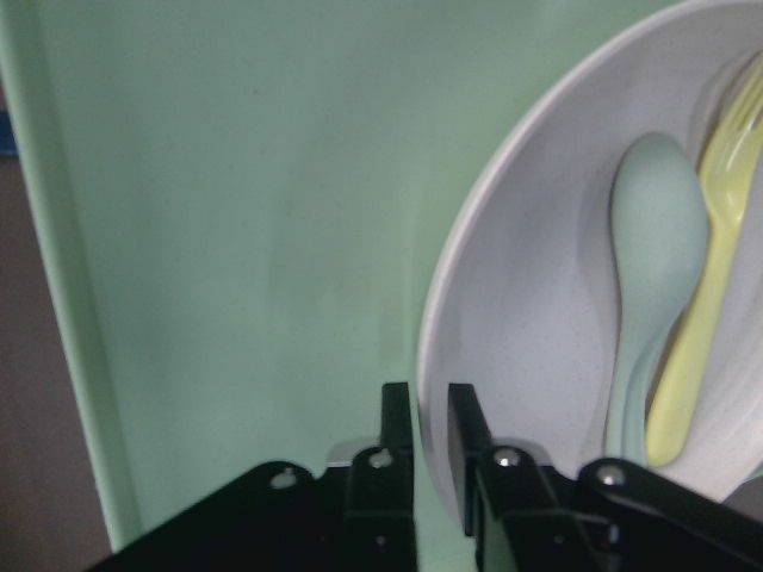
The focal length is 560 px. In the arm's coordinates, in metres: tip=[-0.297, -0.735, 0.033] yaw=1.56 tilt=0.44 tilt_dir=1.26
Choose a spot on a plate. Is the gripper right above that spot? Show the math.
Plate: pixel (522, 309)
Spot straight below the gripper: (424, 411)
Error right in the picture ≈ 0.044 m
Error up in the picture ≈ 0.018 m
Picture right, in the arm's axes = (cos(yaw), sin(yaw)) = (cos(1.56), sin(1.56)) = (0.011, 1.000)
Picture up, in the arm's axes = (-sin(yaw), cos(yaw)) = (-1.000, 0.011)
Move = error right × picture right + error up × picture up = 0.044 × (0.011, 1.000) + 0.018 × (-1.000, 0.011) = (-0.018, 0.044) m
Target = tip + move = (-0.297, -0.735) + (-0.018, 0.044) = (-0.315, -0.691) m
Distance to move = √((-0.018)² + 0.044²) = 0.048 m
Lined up (within 0.02 m)? 0.048 ≥ 0.02, so no
